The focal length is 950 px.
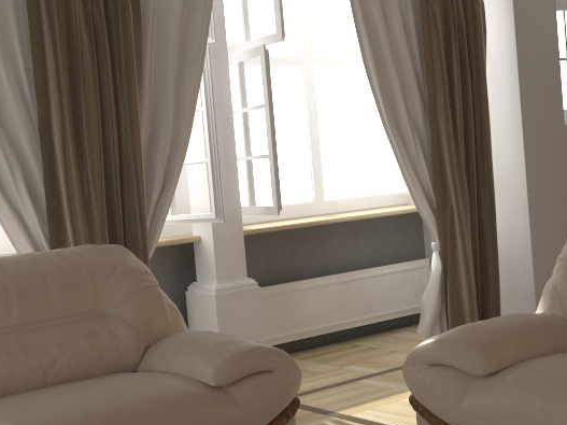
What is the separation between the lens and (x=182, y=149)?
4.57 metres

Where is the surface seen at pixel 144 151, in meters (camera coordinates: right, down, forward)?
(-0.66, -0.29, 4.50)

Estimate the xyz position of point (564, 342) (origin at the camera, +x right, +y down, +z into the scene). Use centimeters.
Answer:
(92, 43, 316)

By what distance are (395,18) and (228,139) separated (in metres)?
1.20

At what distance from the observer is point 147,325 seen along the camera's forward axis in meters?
3.49

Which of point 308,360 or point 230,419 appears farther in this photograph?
point 308,360

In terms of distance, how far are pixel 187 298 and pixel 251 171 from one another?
800mm

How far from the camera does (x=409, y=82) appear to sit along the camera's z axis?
5.49 meters

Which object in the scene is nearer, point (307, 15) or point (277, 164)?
point (277, 164)

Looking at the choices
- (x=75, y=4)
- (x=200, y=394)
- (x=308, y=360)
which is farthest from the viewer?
(x=308, y=360)

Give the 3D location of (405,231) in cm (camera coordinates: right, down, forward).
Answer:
(82, 13, 646)

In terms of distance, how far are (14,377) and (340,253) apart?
3.23 m

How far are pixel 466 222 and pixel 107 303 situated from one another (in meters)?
2.70

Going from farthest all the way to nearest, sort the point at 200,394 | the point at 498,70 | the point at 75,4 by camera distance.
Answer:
1. the point at 498,70
2. the point at 75,4
3. the point at 200,394

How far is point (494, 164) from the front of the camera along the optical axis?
6.02 meters

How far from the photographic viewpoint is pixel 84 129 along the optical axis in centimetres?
415

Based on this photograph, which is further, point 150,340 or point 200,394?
point 150,340

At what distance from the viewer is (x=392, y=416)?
4.21 metres

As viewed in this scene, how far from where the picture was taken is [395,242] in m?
6.40

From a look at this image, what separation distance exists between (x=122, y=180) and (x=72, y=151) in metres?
0.30

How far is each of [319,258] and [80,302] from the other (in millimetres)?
2760

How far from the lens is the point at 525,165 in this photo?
5.83m

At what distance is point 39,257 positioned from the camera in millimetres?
3486
